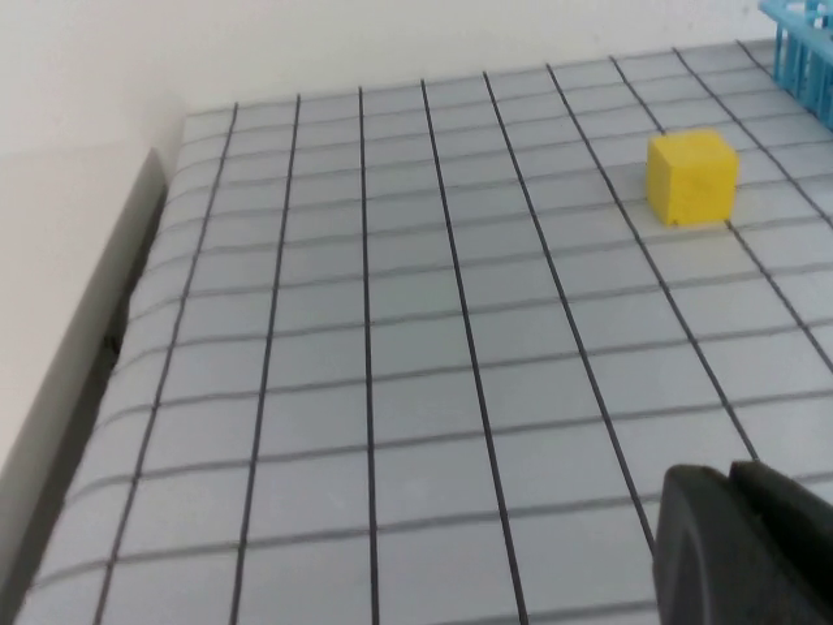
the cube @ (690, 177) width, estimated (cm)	5.0
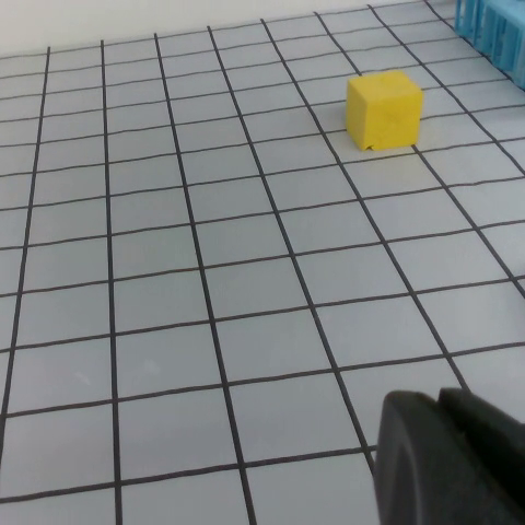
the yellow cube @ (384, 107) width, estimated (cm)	4.9
